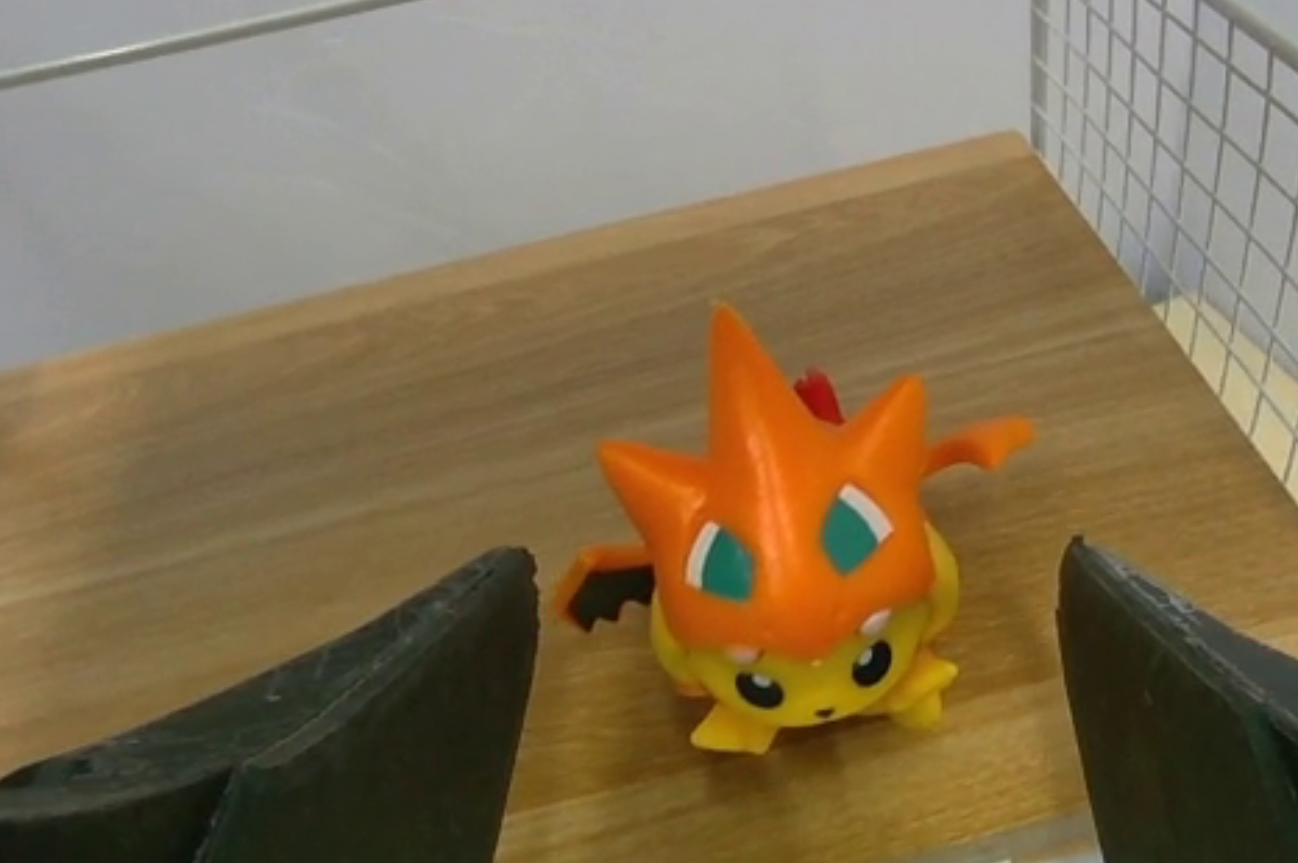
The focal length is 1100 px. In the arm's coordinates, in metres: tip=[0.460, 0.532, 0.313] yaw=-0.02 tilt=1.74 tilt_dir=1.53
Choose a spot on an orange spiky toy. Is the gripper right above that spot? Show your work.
Orange spiky toy: pixel (795, 574)
Spot straight below the gripper: (791, 569)
Gap right in the image ≈ 0.003 m
Gap up in the image ≈ -0.019 m
Image right, in the arm's axes = (cos(yaw), sin(yaw)) = (cos(-0.02), sin(-0.02)) = (1.000, -0.020)
Image up, in the arm's axes = (-sin(yaw), cos(yaw)) = (0.020, 1.000)
Move = gap right × image right + gap up × image up = 0.003 × (1.000, -0.020) + (-0.019) × (0.020, 1.000) = (0.003, -0.019) m
New position = tip + move = (0.460, 0.532) + (0.003, -0.019) = (0.463, 0.513) m
Distance to move = √(0.003² + (-0.019)²) = 0.019 m
Lined up (within 0.02 m)? 0.019 < 0.02, so yes
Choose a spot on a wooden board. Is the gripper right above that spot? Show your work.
Wooden board: pixel (132, 524)
Spot straight below the gripper: (791, 569)
Gap right in the image ≈ -0.146 m
Gap up in the image ≈ 0.061 m
Image right, in the arm's axes = (cos(yaw), sin(yaw)) = (cos(-0.02), sin(-0.02)) = (1.000, -0.020)
Image up, in the arm's axes = (-sin(yaw), cos(yaw)) = (0.020, 1.000)
Move = gap right × image right + gap up × image up = -0.146 × (1.000, -0.020) + 0.061 × (0.020, 1.000) = (-0.145, 0.064) m
New position = tip + move = (0.460, 0.532) + (-0.145, 0.064) = (0.315, 0.596) m
Distance to move = √((-0.145)² + 0.064²) = 0.158 m
Lined up (within 0.02 m)? 0.158 ≥ 0.02, so no
